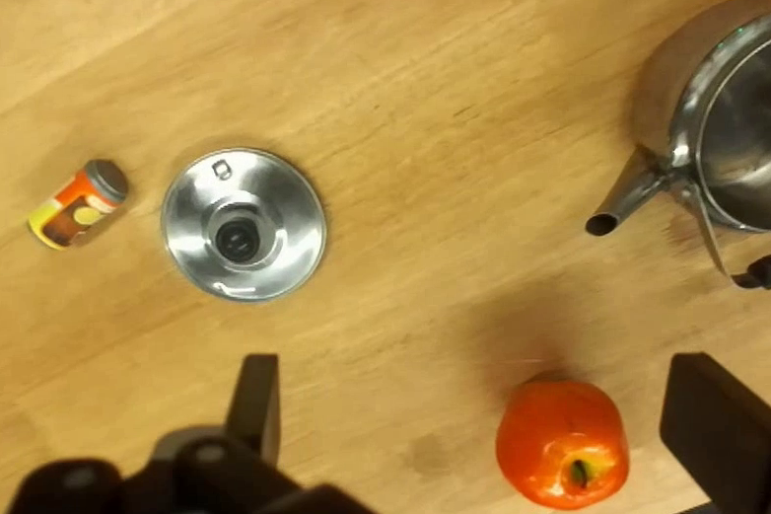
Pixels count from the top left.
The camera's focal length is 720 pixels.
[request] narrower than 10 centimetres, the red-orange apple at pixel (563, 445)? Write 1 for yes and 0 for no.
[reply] 1
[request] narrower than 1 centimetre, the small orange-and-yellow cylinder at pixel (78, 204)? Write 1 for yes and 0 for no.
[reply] 0
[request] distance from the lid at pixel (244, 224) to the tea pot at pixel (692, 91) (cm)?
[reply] That's roughly 23.2 centimetres.
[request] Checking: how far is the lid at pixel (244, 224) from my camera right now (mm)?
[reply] Roughly 400 millimetres from the viewpoint.
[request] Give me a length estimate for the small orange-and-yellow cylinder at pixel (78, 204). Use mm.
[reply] Probably 61 millimetres.
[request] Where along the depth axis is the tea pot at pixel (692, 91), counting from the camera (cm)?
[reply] It's about 33.2 centimetres away.
